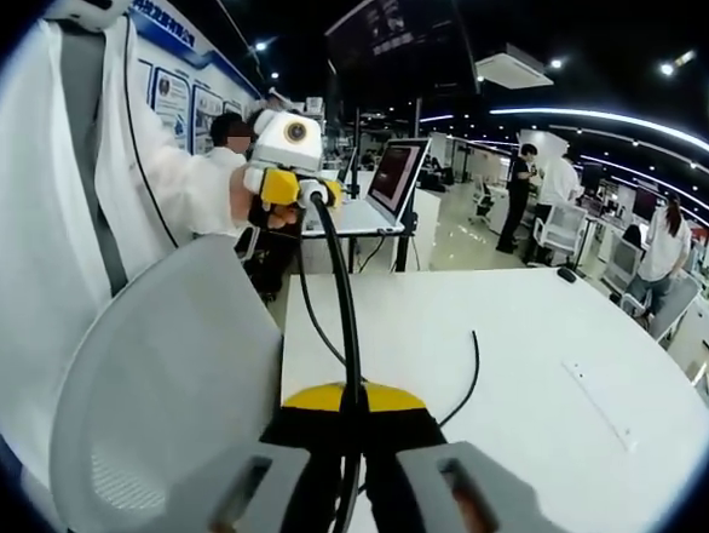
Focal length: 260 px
Question: Depth to point [468, 475], please. (Unit: mm) A rough figure will do.
Answer: Its depth is about 42 millimeters.

Question: Say which is more distant from the camera: point [156, 387] or point [449, 114].
Answer: Looks like point [449, 114].

Question: Pick the nearer of point [470, 275] and point [280, 145].
Answer: I'd say point [280, 145].

Question: Could you work out the distance between point [470, 275] and point [156, 387] (mm)? A rough figure will do.
Answer: I get 818 millimeters.

Question: Quick one: depth of point [149, 234] (mm)? A rough figure will do.
Answer: Point [149, 234] sits about 247 millimeters away.

Question: Estimate depth: point [465, 282]. (Unit: mm) A rough figure will do.
Answer: About 711 millimeters.

Question: Compute the norm of the vector from point [465, 282] to point [280, 145]. (Unit: mm) A rough figure will do.
Answer: The distance is about 646 millimeters.

